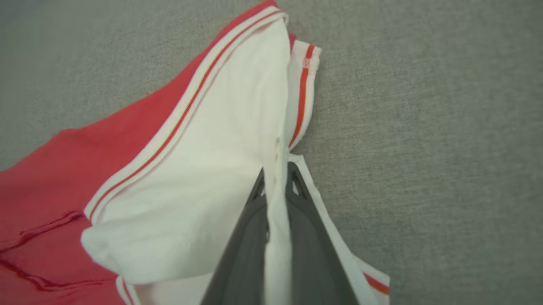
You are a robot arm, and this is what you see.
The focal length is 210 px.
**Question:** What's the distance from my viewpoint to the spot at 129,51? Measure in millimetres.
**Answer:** Roughly 174 millimetres

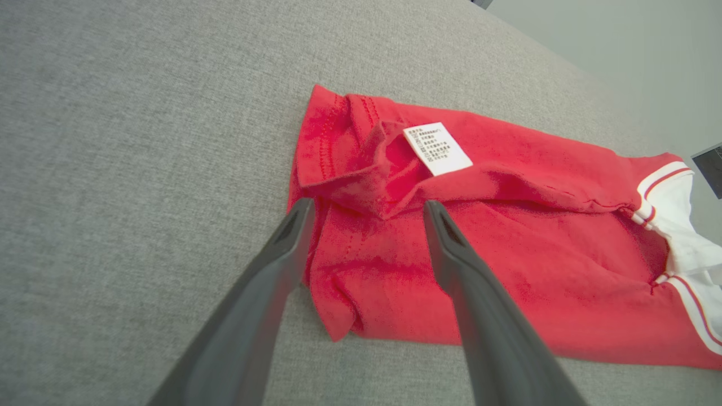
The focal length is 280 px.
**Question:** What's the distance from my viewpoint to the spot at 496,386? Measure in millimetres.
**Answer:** Roughly 55 millimetres

